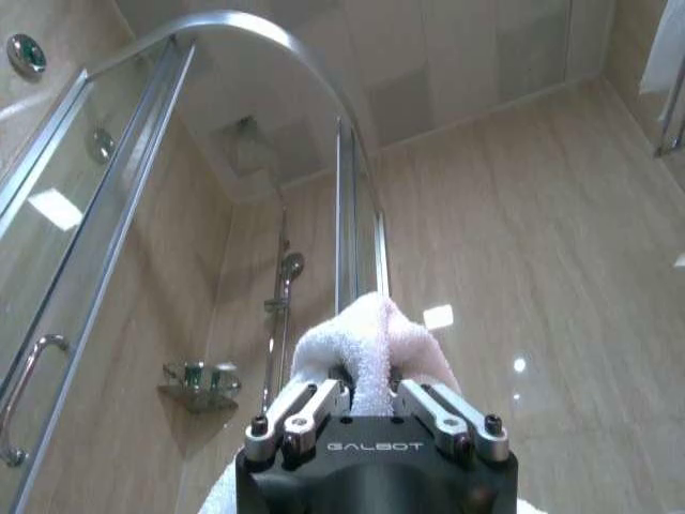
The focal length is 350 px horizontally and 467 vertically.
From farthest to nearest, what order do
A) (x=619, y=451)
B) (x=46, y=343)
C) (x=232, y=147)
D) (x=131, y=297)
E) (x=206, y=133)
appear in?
(x=206, y=133) → (x=232, y=147) → (x=131, y=297) → (x=619, y=451) → (x=46, y=343)

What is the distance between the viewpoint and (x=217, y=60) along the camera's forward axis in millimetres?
1518

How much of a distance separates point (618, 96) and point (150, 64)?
6.212ft

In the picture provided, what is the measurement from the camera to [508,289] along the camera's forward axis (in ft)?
4.20

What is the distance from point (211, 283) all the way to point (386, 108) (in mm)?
1069

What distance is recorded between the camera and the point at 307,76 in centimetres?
156.4

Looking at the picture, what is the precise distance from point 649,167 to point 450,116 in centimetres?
80.4

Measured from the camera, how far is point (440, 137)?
5.744ft

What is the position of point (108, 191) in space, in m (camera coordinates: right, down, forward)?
(-0.486, -0.107, 0.709)

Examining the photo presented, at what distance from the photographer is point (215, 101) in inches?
64.23

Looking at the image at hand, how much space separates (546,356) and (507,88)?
1.00m

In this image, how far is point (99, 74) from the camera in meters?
1.17

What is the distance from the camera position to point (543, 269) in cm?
127.3

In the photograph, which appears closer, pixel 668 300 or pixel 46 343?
pixel 46 343

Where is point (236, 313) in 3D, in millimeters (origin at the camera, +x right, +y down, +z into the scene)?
(-516, 185, 1635)

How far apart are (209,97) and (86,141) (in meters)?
0.58

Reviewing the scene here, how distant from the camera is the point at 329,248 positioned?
163.1 centimetres

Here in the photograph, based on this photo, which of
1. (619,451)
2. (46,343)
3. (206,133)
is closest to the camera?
(46,343)

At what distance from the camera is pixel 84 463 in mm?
1010

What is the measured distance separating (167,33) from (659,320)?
1697 mm

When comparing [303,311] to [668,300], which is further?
[303,311]

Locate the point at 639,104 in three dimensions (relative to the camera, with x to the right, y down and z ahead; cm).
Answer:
(119.8, -47.6, 140.9)

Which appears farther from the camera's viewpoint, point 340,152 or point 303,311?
point 303,311
